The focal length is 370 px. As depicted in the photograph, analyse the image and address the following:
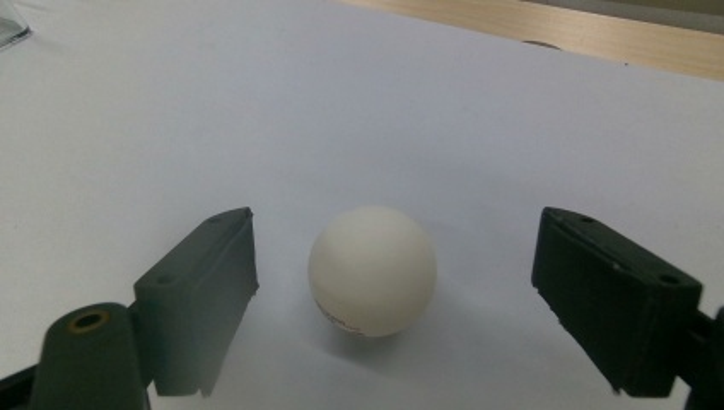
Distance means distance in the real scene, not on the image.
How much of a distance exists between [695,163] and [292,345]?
19.7 centimetres

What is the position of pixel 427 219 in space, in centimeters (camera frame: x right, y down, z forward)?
(2.8, 0.6, 15.6)

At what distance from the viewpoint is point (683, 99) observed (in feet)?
0.653

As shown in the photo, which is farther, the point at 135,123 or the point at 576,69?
the point at 576,69

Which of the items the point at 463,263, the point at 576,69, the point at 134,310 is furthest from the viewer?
the point at 576,69

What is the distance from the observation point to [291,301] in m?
0.135

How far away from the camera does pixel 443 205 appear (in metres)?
0.159

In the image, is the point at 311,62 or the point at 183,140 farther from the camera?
the point at 311,62

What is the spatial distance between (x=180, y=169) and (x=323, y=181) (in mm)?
69

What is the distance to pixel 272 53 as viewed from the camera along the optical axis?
9.15 inches

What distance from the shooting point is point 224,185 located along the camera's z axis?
0.169m

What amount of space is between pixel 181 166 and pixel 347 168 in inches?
3.13

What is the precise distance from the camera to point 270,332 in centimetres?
12.9

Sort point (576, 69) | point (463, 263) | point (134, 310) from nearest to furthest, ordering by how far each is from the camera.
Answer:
point (134, 310) < point (463, 263) < point (576, 69)

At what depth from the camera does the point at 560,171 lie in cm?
17.0

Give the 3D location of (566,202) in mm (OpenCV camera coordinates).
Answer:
(89, -1, 159)

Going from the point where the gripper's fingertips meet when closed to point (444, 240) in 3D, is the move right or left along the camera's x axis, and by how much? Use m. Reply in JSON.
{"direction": "right", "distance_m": 0.025}

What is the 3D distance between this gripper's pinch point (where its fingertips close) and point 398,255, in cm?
0.9

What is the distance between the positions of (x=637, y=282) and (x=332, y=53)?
0.208 meters

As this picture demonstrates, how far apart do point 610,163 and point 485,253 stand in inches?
3.26

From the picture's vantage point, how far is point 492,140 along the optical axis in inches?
7.19

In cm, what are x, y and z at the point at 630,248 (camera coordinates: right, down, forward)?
(5.5, 0.9, 7.5)

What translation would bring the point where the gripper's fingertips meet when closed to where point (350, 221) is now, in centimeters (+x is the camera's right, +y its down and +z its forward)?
(-1.2, -0.4, 0.1)

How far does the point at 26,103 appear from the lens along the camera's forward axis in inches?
8.17

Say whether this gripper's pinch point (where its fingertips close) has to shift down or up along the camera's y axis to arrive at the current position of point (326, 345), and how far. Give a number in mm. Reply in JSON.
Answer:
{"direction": "down", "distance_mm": 39}

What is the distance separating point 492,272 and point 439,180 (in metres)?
0.048

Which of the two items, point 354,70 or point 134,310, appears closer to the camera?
point 134,310
